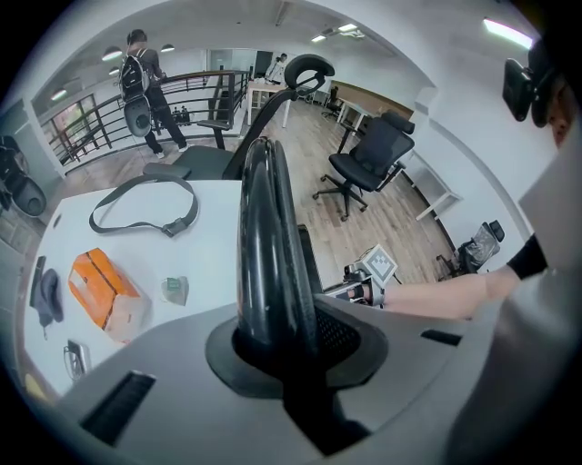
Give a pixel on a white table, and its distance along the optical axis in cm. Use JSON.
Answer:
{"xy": [205, 249], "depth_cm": 23.7}

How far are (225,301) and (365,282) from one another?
0.259m

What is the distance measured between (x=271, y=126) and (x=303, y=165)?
146.7 cm

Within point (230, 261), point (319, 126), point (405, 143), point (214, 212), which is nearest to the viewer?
point (230, 261)

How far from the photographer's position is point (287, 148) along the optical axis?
1.980 m

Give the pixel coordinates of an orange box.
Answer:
(105,291)

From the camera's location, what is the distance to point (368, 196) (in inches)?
70.09

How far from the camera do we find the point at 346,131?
1.077 m

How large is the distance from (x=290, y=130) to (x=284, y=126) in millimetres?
162

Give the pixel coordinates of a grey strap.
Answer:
[145,203]

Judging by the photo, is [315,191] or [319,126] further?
[319,126]

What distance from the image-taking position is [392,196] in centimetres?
197.7

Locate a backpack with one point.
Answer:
(142, 77)

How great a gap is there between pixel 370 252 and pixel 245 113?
149.40 inches

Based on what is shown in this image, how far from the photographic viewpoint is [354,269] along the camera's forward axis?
27.7 centimetres

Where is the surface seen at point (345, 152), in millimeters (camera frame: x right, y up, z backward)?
(1094, 1583, -2466)

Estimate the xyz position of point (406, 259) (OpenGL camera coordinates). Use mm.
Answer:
(1361, -352, -1329)

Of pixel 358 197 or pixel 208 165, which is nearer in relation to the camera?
pixel 208 165

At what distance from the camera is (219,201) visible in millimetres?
301

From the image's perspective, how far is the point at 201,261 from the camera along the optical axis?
22.5 centimetres

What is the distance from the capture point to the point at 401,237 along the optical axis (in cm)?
150.5
